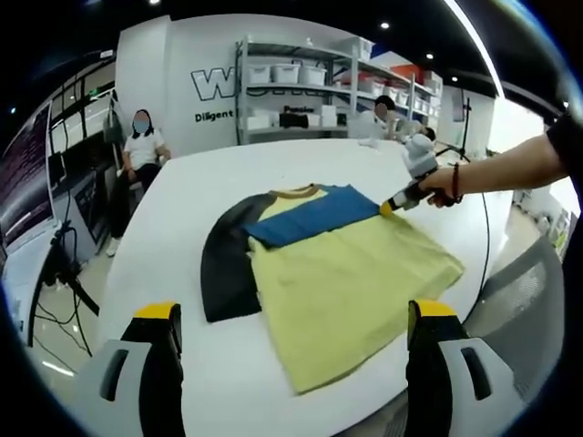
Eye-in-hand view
**Question:** If I'm looking through this camera, how far away is point (268,232)?
**Answer:** Point (268,232) sits about 35.9 cm away.

**Question:** I need to know which of point (267,167) and the white table located at (182,200) is farther from the camera.
**Answer:** Point (267,167), I'd say.

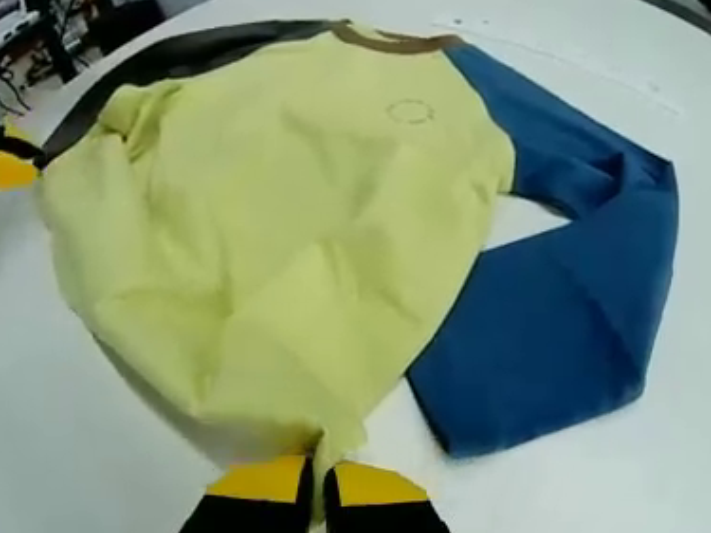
**Question:** If I'm looking through this camera, how far away is the garment located at (275,238)?
**Answer:** The garment located at (275,238) sits about 20.0 cm away.

**Question:** I need to know which of the tan collar located at (385,40) and point (110,346) is farther from the camera.
**Answer:** The tan collar located at (385,40), I'd say.

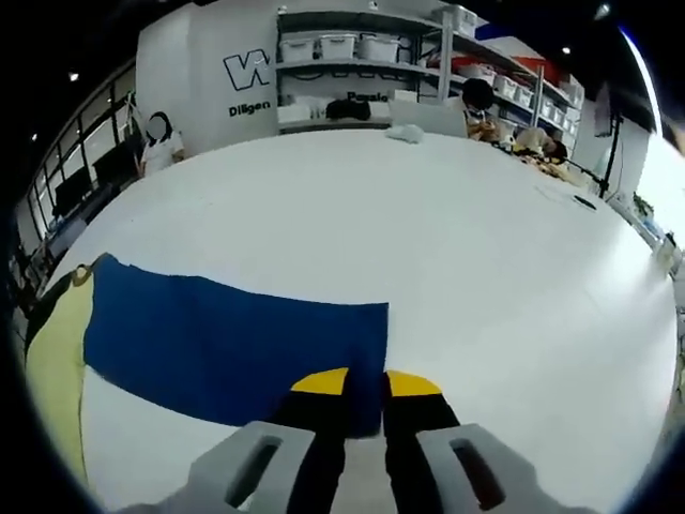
**Question:** If I'm looking through this camera, how far away is the blue sleeve located at (236,343)?
**Answer:** The blue sleeve located at (236,343) sits about 13.3 cm away.

**Question:** I need to know which of point (523,273) and point (195,347) is farther from the camera.
**Answer:** Point (523,273), I'd say.

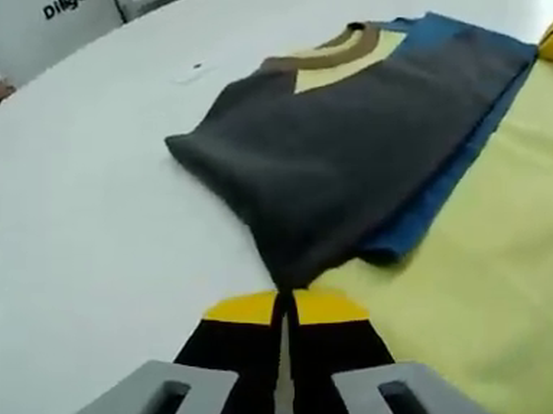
**Question:** If I'm looking through this camera, how far away is the white table located at (61,243)?
**Answer:** The white table located at (61,243) sits about 17.7 cm away.

**Question:** I need to know which of point (402,254) and point (145,120) is farther from the camera.
**Answer:** Point (145,120), I'd say.

